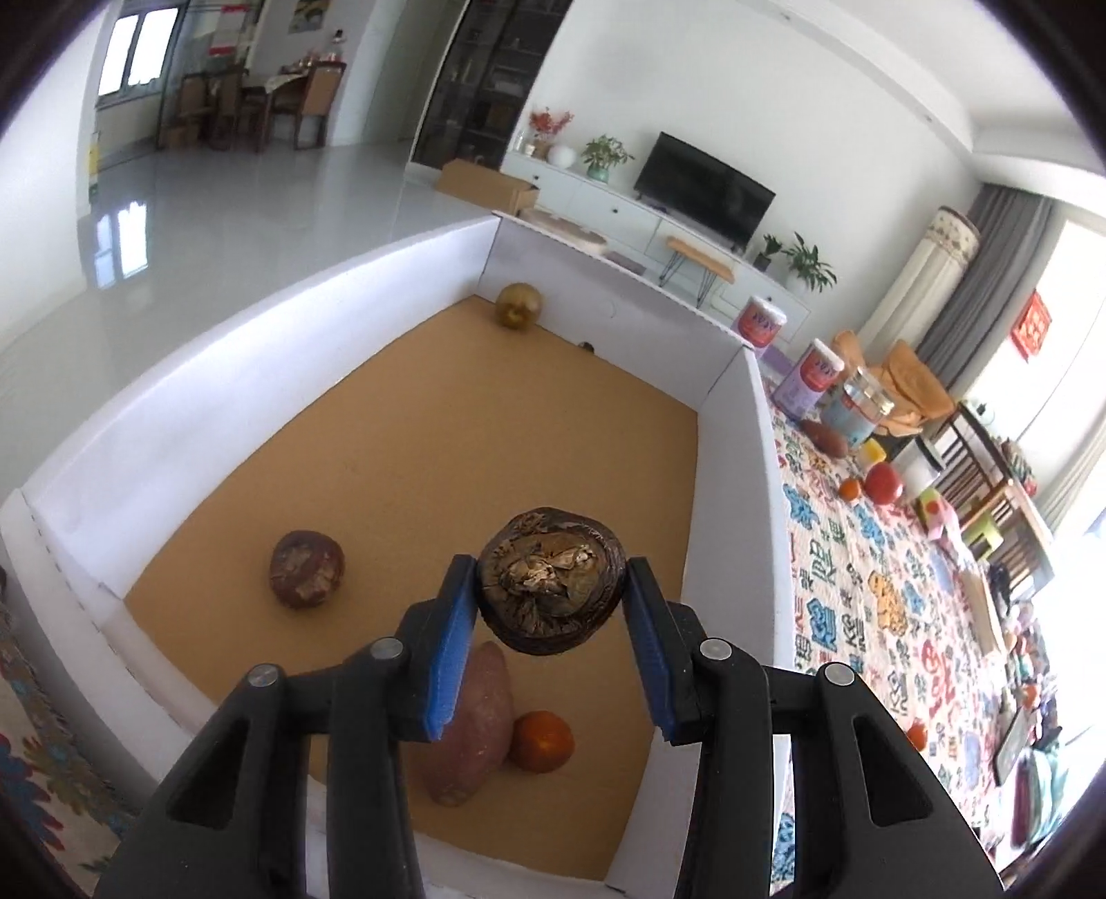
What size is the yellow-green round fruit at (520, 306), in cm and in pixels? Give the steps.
Real size ≈ 4.5 cm
Endpoints: (496, 298), (540, 313)
Size in the image = √((540 − 496)² + (313 − 298)²) = 46 px
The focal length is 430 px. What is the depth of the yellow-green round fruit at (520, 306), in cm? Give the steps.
Depth = focal length × real size ÷ size in the image = 430 × 4.5 ÷ 46 = 42.1 cm
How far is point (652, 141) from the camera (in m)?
2.20
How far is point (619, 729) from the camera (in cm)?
19.4
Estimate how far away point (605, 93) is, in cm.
207.5
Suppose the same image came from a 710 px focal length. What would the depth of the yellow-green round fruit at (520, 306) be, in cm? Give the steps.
Depth = focal length × real size ÷ size in the image = 710 × 4.5 ÷ 46 = 69.5 cm
